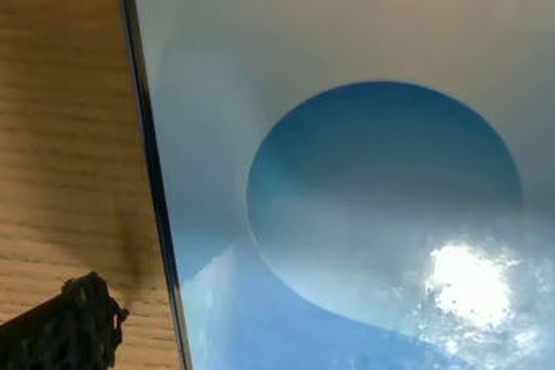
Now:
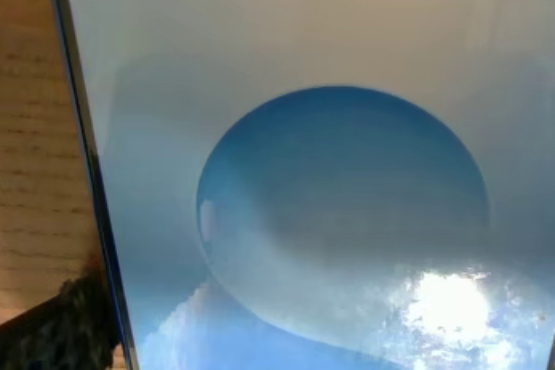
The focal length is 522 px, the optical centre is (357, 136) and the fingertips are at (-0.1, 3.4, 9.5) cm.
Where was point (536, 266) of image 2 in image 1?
out of view
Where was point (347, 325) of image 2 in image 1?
[383, 305]
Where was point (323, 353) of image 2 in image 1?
[359, 331]
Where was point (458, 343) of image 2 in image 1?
[489, 326]
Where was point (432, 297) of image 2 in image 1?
[465, 281]
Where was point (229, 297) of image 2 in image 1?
[271, 274]
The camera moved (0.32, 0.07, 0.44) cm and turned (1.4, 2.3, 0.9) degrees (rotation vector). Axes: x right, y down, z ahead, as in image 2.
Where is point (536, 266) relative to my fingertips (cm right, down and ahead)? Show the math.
In image 1: out of view, so can't triangulate
Depth ≈ 8.0 cm
Right of the camera = (x - centre x) · depth / focal length = (536 - 357) · 8.0 / 522 = 2.7 cm
Down from the camera = (y - centre y) · depth / focal length = (266 - 136) · 8.0 / 522 = 2.0 cm
From the fingertips = (right, down, depth) - fingertips = (2.7, 2.0, 8.0) - (-0.1, 3.4, 9.5) = (2.8, -1.4, -1.5) cm
If I closed now, would that point be between the fingertips? no
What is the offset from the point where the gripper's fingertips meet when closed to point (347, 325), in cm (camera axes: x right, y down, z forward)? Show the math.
In image 1: (383, 305)
Lens distortion: small
With the camera's turn undone = (383, 305) rotated by (-1.4, -2.3, -0.9) degrees = (365, 319)
Disparity in x = 365 - 347 = 18 px
Pixels from centre = 365 - 357 = 8 px
Depth = (focal length · move right - pixels from centre · move ahead) / disparity = (522 · 0.32 - 8 · 0.44) / 18 = (167.04 - 3.52) / 18 = 163.52 / 18 = 9.1 cm
Right of the camera = (x - centre x) · depth / focal length = (347 - 357) · 9.1 / 522 = -0.2 cm
Down from the camera = (y - centre y) · depth / focal length = (325 - 136) · 9.1 / 522 = 3.3 cm
From the fingertips = (right, down, depth) - fingertips = (-0.2, 3.3, 9.1) - (-0.1, 3.4, 9.5) = (-0.1, -0.1, -0.4) cm
If I closed now, would that point be between the fingertips? yes
